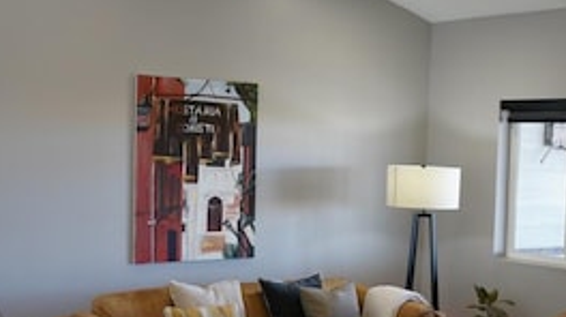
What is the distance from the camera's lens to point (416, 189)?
6.35 meters

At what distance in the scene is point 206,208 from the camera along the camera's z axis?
254 inches

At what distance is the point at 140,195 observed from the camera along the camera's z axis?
622 centimetres

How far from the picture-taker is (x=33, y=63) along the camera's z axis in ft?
19.3

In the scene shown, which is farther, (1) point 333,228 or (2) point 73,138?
(1) point 333,228

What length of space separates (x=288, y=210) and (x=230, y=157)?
2.10ft

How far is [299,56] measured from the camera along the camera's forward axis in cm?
689

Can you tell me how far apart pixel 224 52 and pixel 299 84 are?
0.65 metres

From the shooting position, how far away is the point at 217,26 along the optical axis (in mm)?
6508

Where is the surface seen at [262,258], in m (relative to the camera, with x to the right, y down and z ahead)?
(-0.14, 0.71, 6.74)

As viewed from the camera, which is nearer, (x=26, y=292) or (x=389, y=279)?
(x=26, y=292)

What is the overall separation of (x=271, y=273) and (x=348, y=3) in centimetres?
210

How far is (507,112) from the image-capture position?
272 inches

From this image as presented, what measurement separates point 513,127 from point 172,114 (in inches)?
99.2

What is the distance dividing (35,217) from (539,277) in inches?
135

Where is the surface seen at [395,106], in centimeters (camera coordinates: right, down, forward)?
(89, -41, 738)

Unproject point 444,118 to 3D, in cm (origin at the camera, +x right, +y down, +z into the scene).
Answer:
(129, -32, 741)

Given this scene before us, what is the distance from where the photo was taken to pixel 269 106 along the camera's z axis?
675 centimetres

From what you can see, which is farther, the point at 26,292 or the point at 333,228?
the point at 333,228

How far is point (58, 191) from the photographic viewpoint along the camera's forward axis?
5.98 meters

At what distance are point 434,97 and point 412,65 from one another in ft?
1.03
